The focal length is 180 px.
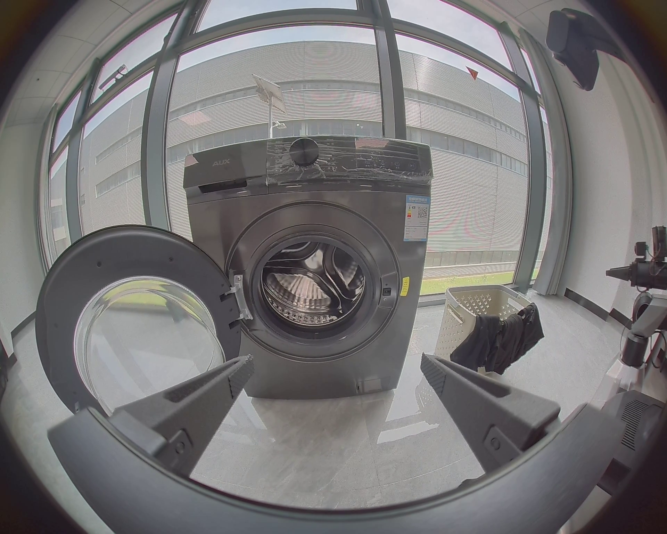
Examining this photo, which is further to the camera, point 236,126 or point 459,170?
point 459,170

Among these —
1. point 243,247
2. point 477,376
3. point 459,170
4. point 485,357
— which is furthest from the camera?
point 459,170

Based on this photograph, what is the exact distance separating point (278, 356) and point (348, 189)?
0.499 m

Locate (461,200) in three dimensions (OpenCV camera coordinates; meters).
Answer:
(0.884, -0.456, 1.039)

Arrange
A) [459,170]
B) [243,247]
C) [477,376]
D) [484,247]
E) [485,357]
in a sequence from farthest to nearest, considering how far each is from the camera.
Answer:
1. [484,247]
2. [459,170]
3. [485,357]
4. [243,247]
5. [477,376]

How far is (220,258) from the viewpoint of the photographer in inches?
15.71

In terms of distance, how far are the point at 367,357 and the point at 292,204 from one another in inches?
19.40

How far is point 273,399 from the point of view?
23.25 inches

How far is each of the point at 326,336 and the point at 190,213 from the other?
1.603ft

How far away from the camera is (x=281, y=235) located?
399 mm

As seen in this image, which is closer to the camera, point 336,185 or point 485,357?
point 336,185

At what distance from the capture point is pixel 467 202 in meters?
1.049

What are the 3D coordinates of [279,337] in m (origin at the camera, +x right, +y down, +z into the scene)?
(-0.153, 0.203, 0.486)

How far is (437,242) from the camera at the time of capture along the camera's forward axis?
1130 mm

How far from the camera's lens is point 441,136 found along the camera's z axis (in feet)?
2.891

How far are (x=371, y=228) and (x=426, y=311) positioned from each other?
103.3 cm

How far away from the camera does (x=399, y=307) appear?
0.479m

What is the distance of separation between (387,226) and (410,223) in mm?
59

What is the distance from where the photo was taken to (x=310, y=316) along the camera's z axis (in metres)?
0.610

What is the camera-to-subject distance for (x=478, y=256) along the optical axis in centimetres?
120.7

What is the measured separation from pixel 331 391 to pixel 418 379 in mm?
384

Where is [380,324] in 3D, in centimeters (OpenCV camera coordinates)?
(13.7, 16.6, 49.5)

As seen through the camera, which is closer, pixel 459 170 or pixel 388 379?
pixel 388 379
